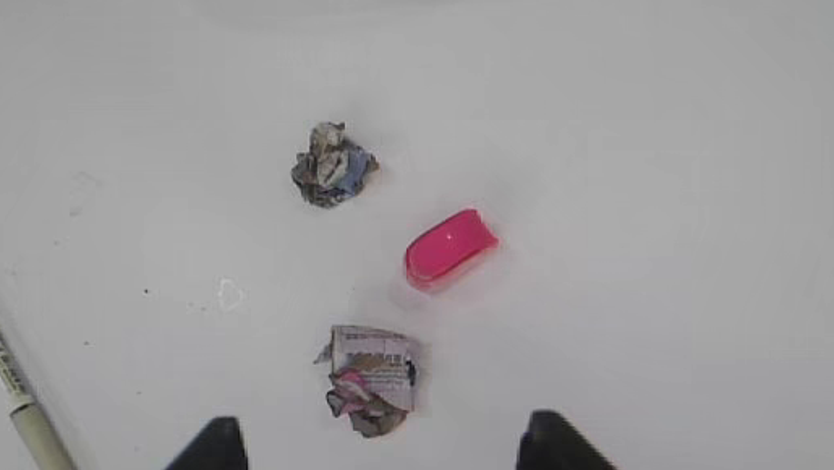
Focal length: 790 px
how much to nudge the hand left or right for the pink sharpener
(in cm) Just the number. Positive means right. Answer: +3.2
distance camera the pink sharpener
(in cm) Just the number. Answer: 31.2
